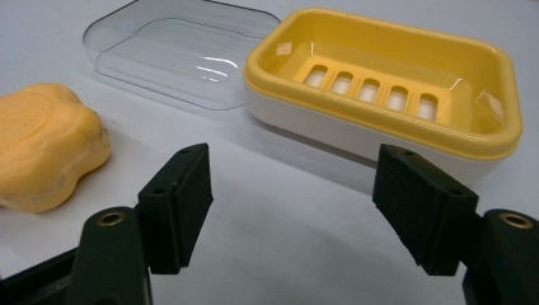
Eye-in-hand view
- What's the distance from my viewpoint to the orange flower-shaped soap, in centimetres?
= 11.2
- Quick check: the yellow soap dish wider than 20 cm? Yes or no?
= no
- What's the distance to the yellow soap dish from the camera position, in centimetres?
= 17.2
